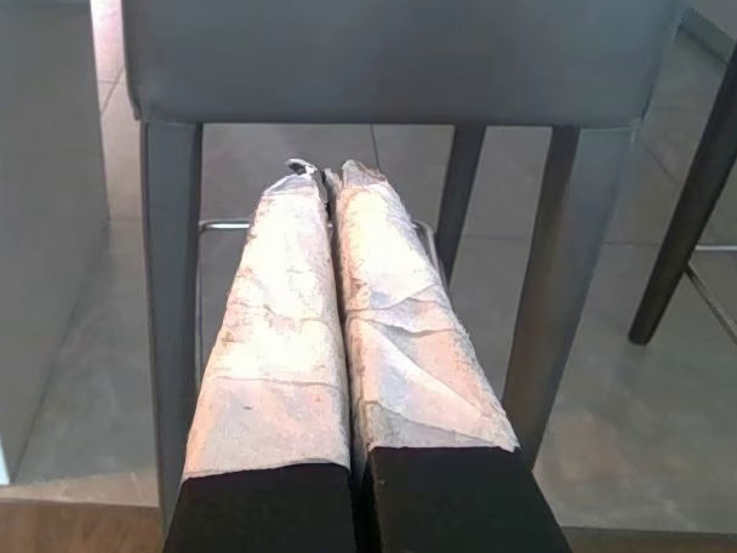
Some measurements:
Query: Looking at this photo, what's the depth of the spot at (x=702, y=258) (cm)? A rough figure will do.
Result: About 148 cm.
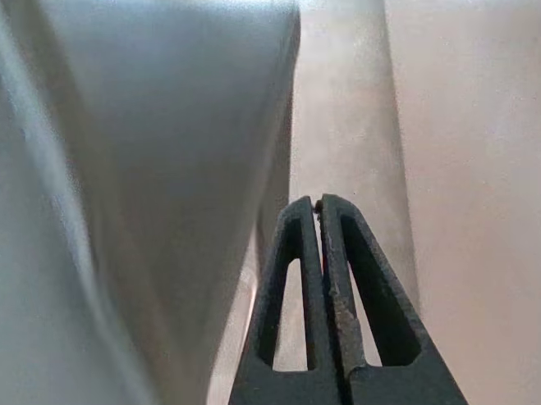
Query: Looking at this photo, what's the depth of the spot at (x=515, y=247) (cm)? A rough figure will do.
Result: About 49 cm.
